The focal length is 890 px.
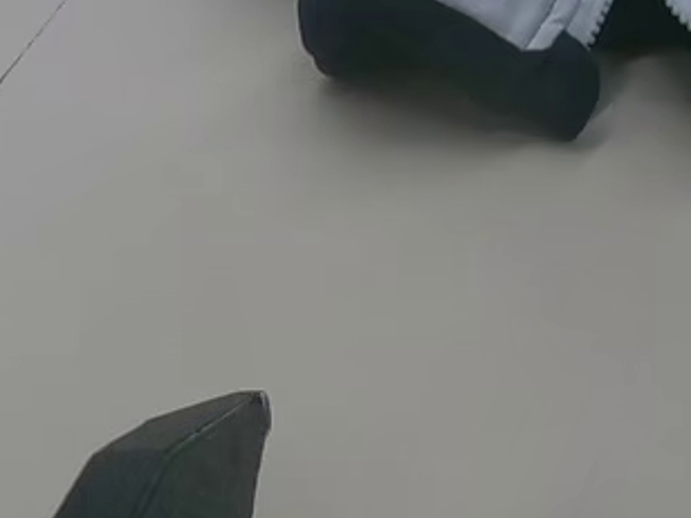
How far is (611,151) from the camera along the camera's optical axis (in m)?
0.27

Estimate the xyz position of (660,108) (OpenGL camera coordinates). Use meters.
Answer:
(0.102, 0.049, -0.283)

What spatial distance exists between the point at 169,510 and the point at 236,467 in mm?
19

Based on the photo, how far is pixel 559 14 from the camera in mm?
271

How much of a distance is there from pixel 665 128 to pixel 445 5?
0.258 feet

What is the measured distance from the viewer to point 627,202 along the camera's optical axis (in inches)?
10.09

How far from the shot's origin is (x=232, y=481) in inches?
3.56

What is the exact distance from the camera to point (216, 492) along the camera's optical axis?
8.5 cm

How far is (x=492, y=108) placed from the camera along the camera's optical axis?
29.9 cm

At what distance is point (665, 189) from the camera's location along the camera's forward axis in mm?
257

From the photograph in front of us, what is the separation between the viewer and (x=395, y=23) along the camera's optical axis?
0.29 m

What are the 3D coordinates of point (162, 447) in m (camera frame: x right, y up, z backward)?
(-0.015, -0.016, -0.077)

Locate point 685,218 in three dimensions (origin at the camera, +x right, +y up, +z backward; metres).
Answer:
(0.097, 0.012, -0.246)

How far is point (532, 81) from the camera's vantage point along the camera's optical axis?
278 millimetres

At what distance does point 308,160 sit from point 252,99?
0.04 metres
